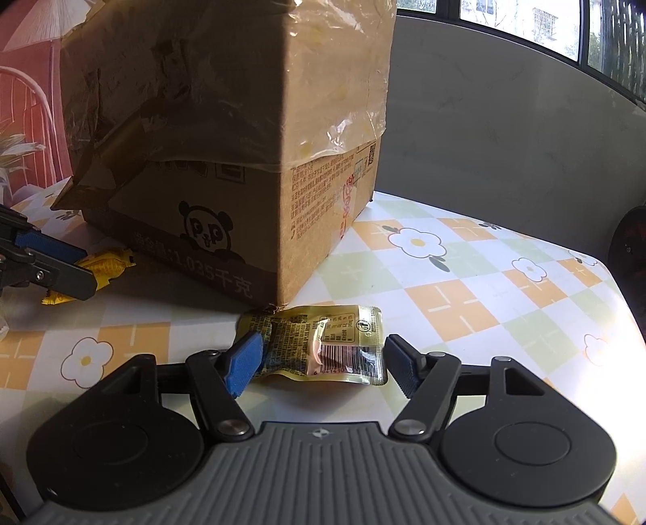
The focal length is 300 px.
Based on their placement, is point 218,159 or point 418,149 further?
point 418,149

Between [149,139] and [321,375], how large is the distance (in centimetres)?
16.3

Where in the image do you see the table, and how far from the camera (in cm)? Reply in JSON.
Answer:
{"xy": [464, 303], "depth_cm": 20.9}

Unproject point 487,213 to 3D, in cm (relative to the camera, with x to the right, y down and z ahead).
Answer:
(82.5, -26.4, 132.2)

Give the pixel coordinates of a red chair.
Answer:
(24, 101)

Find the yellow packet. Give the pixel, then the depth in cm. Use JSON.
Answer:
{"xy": [107, 260], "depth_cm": 15.1}

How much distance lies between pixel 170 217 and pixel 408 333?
0.175m

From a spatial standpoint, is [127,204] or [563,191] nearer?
[127,204]

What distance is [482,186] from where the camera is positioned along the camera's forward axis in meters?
1.256

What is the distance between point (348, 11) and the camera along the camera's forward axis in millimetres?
125

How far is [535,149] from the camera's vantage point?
1046 mm

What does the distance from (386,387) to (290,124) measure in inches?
5.17

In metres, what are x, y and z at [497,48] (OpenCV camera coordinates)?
(0.757, -0.937, 0.866)

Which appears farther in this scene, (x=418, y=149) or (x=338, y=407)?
(x=418, y=149)

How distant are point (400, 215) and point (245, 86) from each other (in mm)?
248

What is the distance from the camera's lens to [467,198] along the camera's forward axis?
1317mm

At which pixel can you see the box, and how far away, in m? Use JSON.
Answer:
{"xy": [226, 120], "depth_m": 0.125}

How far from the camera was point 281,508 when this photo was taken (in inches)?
1.41

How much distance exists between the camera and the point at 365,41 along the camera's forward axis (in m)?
0.163

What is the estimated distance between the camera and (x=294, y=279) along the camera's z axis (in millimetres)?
189

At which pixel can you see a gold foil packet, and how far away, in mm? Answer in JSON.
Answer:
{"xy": [323, 335], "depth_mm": 142}

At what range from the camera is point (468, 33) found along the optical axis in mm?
879
